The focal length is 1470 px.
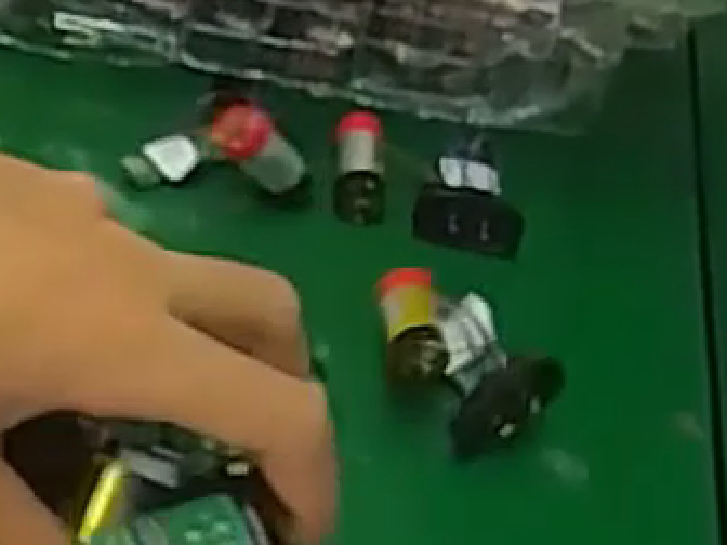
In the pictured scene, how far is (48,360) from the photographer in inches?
11.16

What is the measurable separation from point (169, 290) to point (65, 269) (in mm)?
25

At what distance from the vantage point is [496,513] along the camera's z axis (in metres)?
0.581

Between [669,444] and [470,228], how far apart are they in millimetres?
156

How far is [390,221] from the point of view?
0.467 metres

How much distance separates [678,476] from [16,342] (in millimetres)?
348

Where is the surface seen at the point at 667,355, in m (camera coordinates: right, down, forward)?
(0.114, 0.032, 0.577)

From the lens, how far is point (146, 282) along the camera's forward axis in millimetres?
303

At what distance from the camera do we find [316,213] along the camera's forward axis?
1.530ft

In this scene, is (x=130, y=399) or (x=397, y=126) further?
(x=397, y=126)

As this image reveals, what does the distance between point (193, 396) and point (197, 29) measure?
0.209m

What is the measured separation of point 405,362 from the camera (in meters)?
0.402

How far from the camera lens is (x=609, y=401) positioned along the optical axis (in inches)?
22.66

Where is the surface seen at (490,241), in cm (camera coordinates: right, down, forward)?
(3.8, -1.0, 46.3)

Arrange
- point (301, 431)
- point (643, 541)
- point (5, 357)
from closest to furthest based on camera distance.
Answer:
point (5, 357) < point (301, 431) < point (643, 541)

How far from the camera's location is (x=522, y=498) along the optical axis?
0.579m

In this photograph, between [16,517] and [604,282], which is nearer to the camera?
[16,517]

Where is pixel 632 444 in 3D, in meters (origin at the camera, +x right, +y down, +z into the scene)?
(0.100, 0.065, 0.571)

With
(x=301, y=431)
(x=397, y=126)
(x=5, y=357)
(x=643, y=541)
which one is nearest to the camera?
(x=5, y=357)

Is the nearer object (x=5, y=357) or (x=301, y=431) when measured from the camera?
(x=5, y=357)

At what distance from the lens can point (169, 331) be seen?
29.8cm

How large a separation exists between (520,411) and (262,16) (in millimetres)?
162

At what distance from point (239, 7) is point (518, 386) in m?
0.162
